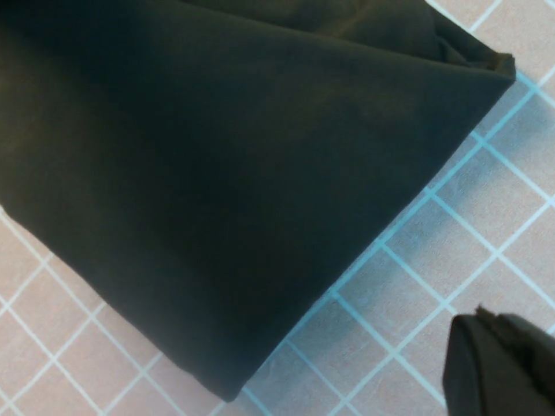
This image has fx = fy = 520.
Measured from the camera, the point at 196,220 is 31cm away.
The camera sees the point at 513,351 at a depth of 9cm.
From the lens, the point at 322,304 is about 31cm away.
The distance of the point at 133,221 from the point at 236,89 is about 10cm.
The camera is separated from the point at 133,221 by 31cm.
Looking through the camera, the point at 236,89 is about 30cm away.
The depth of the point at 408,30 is 28cm.
